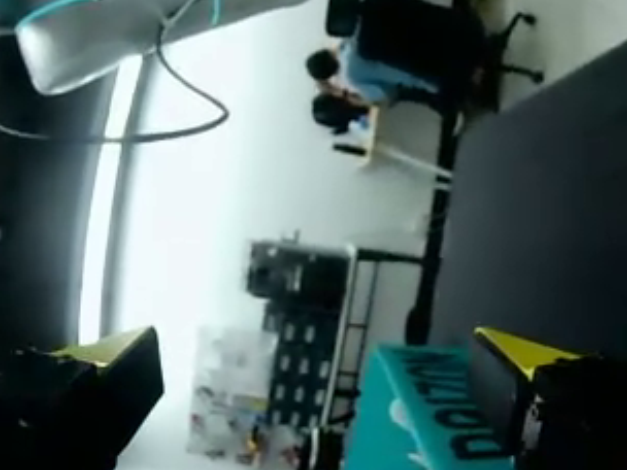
Q1. Say how far the point at x=163, y=91 is from the point at x=378, y=112. I need it in m.
A1. I'd say 1.70 m.

Q2. Is the point at x=588, y=318 farther from the camera than the point at x=163, y=91, or is it the other way around?
A2. Looks like the point at x=163, y=91.

Q3. distance camera the point at x=194, y=423
I need it in m.
A3. Close to 3.32 m.

Q4. What is the distance between the camera and the point at x=293, y=396, in m?
A4. Roughly 2.85 m from the viewpoint.

